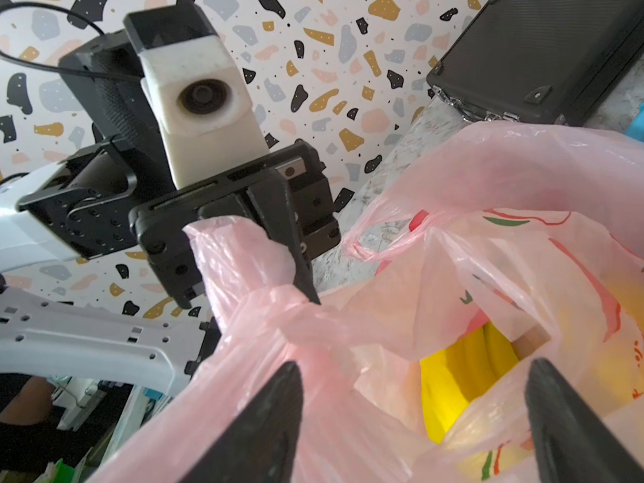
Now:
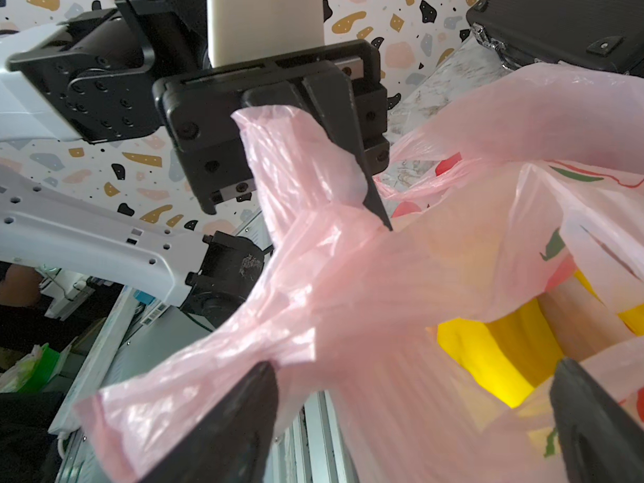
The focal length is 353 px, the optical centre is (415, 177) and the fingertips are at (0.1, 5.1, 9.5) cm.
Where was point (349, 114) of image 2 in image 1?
[284, 211]
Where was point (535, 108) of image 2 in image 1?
[480, 161]
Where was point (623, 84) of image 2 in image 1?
[545, 132]
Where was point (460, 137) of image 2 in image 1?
[422, 196]
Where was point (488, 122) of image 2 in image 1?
[443, 179]
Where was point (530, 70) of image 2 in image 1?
[470, 130]
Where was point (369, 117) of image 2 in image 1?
[316, 203]
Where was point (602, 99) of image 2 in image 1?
[532, 147]
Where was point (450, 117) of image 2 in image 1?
[410, 180]
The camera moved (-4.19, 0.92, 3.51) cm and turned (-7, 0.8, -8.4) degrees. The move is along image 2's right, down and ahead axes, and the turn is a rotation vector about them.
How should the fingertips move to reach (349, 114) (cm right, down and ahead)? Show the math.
In image 1: (284, 211)
Lens distortion: small
Without the rotation = (284, 211) rotated by (7, -0.8, 8.4) degrees = (278, 148)
Disparity in x = 278 - 349 = -71 px
Pixels from centre = 278 - 415 = -137 px
Depth = (focal length · move right - pixels from centre · move ahead) / disparity = (353 · (-4.19) - (-137) · 3.51) / (-71) = (-1479.07 - (-480.87)) / (-71) = -998.2 / (-71) = 14.1 cm
Right of the camera ≈ -2.7 cm
Down from the camera ≈ -2.3 cm
From the fingertips = (right, down, depth) - fingertips = (-2.7, -2.3, 14.1) - (0.1, 5.1, 9.5) = (-2.8, -7.4, 4.6) cm
Between the fingers? no
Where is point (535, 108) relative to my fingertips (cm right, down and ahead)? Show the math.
In image 1: (480, 161)
Lens distortion: small
Without the rotation = (480, 161) rotated by (7, -0.8, 8.4) degrees = (480, 127)
Disparity in x = 480 - 535 = -55 px
Pixels from centre = 480 - 415 = 65 px
Depth = (focal length · move right - pixels from centre · move ahead) / disparity = (353 · (-4.19) - 65 · 3.51) / (-55) = (-1479.07 - 228.15) / (-55) = -1707.22 / (-55) = 31.0 cm
Right of the camera ≈ 10.5 cm
Down from the camera ≈ -5.7 cm
From the fingertips = (right, down, depth) - fingertips = (10.5, -5.7, 31.0) - (0.1, 5.1, 9.5) = (10.4, -10.8, 21.5) cm
Between the fingers? no
